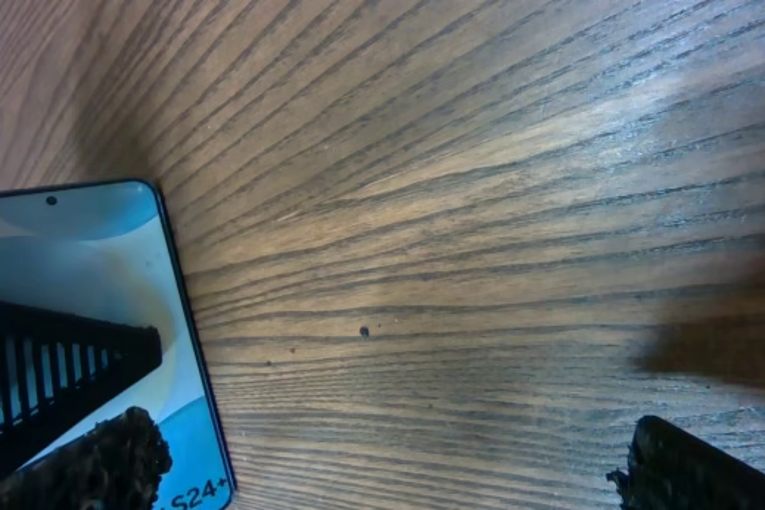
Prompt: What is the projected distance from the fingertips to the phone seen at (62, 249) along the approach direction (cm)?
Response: 9.0 cm

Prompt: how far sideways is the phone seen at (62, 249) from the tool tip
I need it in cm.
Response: Left 12.7 cm

